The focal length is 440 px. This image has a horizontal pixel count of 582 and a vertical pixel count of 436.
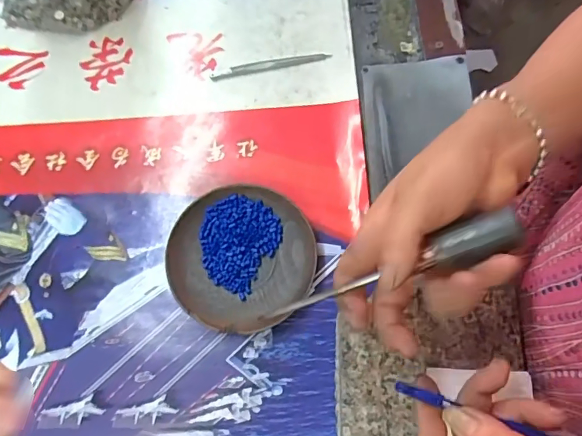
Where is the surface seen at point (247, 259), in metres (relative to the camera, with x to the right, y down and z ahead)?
(-0.034, 0.034, 0.351)

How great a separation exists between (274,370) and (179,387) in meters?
0.074

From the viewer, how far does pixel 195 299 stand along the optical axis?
1.124ft

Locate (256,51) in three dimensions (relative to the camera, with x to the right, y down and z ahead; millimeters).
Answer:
(-31, -149, 418)

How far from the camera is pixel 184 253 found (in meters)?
0.354

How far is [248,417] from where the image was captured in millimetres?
323

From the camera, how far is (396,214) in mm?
246

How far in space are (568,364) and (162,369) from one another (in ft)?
0.964

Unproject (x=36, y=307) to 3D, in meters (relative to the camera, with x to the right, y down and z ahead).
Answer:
(-0.203, 0.073, 0.357)

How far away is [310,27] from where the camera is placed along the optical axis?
426mm

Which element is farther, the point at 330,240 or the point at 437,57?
the point at 437,57

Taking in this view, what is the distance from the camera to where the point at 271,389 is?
0.329 meters

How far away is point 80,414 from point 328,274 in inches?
8.58

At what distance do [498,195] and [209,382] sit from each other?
0.803 ft

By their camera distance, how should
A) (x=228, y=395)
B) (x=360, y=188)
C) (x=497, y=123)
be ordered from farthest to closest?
(x=360, y=188)
(x=228, y=395)
(x=497, y=123)

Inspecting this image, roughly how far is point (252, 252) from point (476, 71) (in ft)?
3.518

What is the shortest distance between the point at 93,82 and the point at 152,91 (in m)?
0.058

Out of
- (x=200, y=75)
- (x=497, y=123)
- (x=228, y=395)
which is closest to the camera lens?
(x=497, y=123)

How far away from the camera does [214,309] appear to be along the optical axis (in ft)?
1.116

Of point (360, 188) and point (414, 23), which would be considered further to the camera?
point (414, 23)

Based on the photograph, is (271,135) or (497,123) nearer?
(497,123)

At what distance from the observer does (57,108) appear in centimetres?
41.2

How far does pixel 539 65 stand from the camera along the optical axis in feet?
1.031
